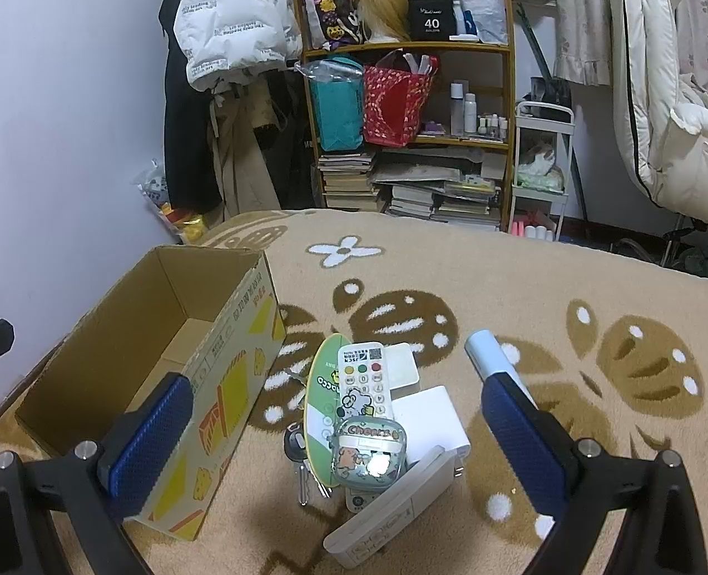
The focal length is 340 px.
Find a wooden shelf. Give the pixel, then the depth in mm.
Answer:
[460, 143], 998 mm

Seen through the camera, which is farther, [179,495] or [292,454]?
[292,454]

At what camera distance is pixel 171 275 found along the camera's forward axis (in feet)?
1.148

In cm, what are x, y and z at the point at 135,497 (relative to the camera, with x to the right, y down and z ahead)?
(-5.2, 5.2, 5.9)

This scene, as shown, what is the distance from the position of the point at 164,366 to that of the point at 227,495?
6.84 inches

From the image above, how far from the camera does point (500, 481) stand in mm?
225

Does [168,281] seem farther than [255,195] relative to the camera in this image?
No

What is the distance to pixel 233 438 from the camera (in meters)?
0.264

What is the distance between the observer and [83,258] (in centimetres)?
94.3

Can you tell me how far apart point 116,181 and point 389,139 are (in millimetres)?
984

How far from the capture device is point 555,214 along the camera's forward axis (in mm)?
1181

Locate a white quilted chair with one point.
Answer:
(683, 141)

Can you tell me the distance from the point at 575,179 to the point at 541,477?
1441 millimetres

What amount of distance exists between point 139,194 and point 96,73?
1.695ft

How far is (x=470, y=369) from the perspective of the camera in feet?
1.049

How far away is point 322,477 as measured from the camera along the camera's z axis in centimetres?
23.6

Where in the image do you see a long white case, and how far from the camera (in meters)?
(389, 516), 0.182 meters

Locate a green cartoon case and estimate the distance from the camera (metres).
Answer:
(369, 455), 0.220 metres

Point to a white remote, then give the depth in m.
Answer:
(365, 380), 0.282 m

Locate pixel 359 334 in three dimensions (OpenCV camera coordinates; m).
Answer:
(0.006, 0.051, 0.369)

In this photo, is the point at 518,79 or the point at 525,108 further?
the point at 518,79

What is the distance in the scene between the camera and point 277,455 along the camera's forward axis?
0.869 ft

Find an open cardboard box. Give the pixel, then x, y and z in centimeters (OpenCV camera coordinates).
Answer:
(227, 363), at (-9.8, 6.0, 25.1)
